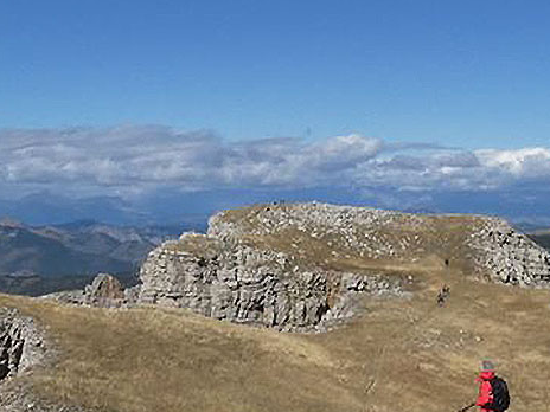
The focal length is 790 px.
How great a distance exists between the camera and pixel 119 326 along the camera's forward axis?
57.1m

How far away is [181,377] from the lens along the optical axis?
50798mm

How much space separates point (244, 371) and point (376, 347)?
1490cm

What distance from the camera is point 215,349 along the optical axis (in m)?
55.7

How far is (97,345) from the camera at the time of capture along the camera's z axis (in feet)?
177

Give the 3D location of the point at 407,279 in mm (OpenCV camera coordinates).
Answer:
(13255, 7402, 79698)

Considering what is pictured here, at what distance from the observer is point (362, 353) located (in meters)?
62.6

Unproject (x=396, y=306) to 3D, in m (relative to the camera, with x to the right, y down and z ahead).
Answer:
(11.29, 9.27, 74.03)

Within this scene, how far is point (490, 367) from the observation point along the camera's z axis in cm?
2789

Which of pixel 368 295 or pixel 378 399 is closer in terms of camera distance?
pixel 378 399

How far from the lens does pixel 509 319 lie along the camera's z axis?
7150 centimetres

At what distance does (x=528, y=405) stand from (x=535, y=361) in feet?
27.2

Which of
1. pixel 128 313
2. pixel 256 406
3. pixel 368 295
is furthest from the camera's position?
pixel 368 295

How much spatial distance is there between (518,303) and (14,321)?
45678 mm

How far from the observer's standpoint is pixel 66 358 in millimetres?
52048

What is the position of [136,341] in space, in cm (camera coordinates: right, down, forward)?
(-942, 925, 5491)

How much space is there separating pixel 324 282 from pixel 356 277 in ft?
10.8

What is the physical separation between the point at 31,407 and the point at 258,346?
56.9ft

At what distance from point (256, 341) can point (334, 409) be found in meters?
11.1

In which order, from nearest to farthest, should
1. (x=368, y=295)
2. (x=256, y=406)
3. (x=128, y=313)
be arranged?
(x=256, y=406) < (x=128, y=313) < (x=368, y=295)

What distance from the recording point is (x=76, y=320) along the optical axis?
5716cm

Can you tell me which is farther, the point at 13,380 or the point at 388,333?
the point at 388,333

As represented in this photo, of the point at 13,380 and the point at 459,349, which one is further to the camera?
the point at 459,349
